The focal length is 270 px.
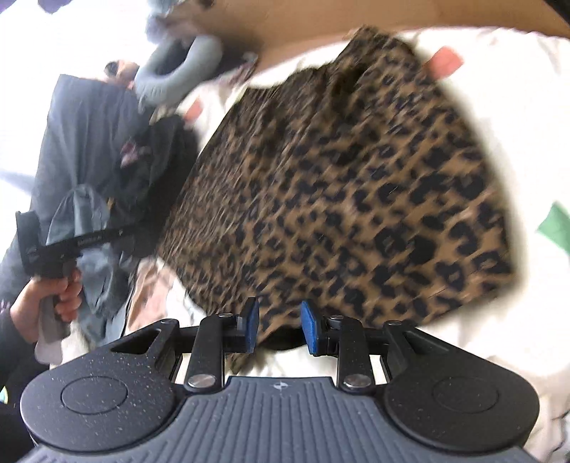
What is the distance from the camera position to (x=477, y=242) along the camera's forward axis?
0.143m

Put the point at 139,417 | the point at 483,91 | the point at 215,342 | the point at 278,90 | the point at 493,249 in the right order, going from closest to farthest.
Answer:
the point at 139,417 → the point at 215,342 → the point at 493,249 → the point at 483,91 → the point at 278,90

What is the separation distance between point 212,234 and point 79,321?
1.884ft

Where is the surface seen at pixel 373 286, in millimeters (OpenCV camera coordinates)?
(70, 34, 195)

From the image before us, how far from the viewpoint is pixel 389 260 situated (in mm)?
189

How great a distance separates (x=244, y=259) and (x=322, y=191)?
11.8 cm

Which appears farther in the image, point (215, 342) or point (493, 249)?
point (493, 249)

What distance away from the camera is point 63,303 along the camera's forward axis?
0.917 ft

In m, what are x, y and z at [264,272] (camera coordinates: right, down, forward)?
(-0.019, 0.029, 0.266)

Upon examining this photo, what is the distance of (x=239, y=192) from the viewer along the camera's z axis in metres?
0.341

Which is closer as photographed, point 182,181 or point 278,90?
point 278,90

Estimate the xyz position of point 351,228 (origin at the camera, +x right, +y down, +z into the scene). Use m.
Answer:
(0.055, -0.011, 0.210)

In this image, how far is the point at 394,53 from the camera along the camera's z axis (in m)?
0.226

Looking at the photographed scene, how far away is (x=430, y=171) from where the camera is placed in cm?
18.1

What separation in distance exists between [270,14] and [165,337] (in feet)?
2.145

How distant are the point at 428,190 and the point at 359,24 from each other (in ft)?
1.315

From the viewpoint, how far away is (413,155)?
193 millimetres

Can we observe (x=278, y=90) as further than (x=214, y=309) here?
Yes

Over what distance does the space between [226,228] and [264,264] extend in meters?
0.094

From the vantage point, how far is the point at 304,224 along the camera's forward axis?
0.241 metres

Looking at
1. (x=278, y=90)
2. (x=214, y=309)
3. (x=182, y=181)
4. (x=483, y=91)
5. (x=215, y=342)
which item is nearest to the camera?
(x=215, y=342)

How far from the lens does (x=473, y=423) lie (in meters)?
0.035

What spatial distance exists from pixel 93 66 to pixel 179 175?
2.044 ft
